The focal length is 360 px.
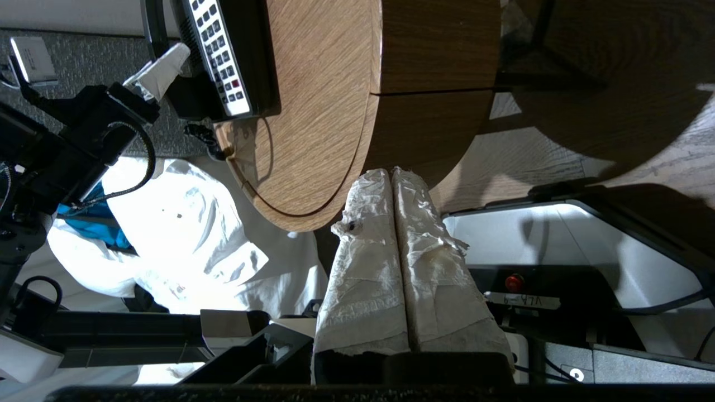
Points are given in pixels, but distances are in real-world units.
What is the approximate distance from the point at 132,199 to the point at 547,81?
0.861 meters

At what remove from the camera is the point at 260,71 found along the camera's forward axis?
37.1 centimetres

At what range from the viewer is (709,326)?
0.415 m

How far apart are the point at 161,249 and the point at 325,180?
0.681 metres

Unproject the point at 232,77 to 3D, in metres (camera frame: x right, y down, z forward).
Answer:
(-0.134, -0.132, 0.385)

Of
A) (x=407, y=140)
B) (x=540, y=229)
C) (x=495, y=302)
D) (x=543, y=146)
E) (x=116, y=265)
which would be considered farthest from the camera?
(x=116, y=265)

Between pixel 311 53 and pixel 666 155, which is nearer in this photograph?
pixel 311 53

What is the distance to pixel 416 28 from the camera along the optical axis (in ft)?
0.885

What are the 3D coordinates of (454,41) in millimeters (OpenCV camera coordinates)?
(82, -135, 301)

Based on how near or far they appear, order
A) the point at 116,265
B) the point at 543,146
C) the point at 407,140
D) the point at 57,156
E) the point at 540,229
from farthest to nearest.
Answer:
1. the point at 116,265
2. the point at 543,146
3. the point at 540,229
4. the point at 57,156
5. the point at 407,140

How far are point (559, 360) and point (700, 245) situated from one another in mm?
455

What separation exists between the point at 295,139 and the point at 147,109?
16.7 cm

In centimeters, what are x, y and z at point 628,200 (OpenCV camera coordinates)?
(51.9, -0.2, 67.6)

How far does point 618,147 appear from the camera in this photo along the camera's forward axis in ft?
2.199

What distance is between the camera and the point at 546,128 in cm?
76.4

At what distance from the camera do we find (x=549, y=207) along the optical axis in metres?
0.529

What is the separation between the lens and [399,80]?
0.898ft

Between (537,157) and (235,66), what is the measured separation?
678 millimetres

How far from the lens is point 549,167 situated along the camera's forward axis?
2.551 feet

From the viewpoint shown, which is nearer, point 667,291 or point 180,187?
point 667,291

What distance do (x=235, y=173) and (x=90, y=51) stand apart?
458mm

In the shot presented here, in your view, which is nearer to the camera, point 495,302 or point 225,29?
point 225,29

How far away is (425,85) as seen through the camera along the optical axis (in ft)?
0.967
